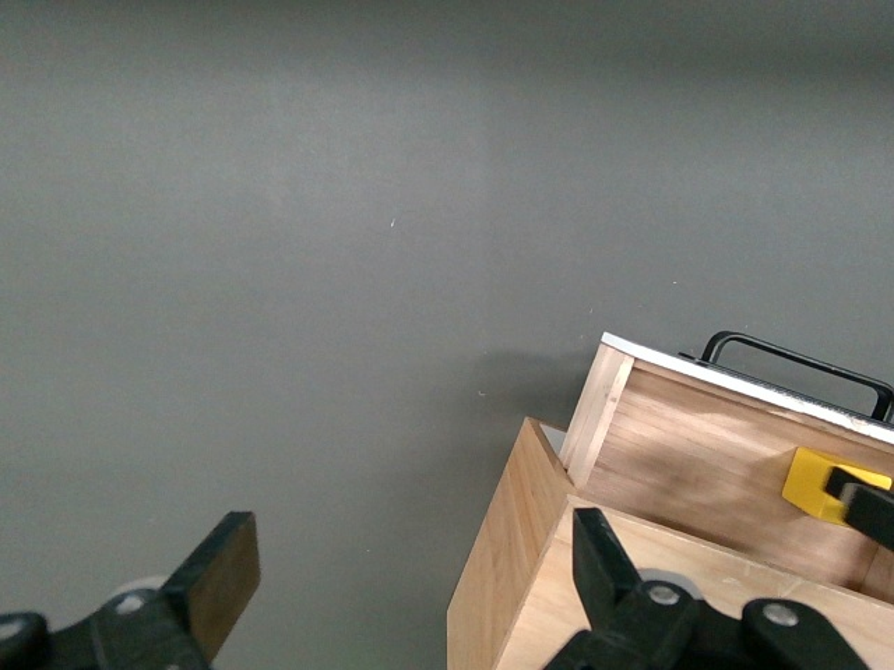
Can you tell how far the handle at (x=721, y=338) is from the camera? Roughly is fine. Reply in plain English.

The range from the camera to the handle at (x=721, y=338) is 470 mm.

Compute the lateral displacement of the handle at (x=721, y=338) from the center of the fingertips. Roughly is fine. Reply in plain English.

The side-to-side move that centers the gripper on the handle at (x=721, y=338) is 245 mm to the right.

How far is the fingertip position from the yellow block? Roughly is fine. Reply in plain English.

The yellow block lies roughly 446 mm from the fingertips.

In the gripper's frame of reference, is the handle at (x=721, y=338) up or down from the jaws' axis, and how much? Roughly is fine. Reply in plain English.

For the arm to point straight at the handle at (x=721, y=338), its up/down shift in the gripper's own frame is 37 mm up.

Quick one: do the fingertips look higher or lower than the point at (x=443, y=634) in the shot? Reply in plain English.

The fingertips are higher in the shot.

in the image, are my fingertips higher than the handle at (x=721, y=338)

No.

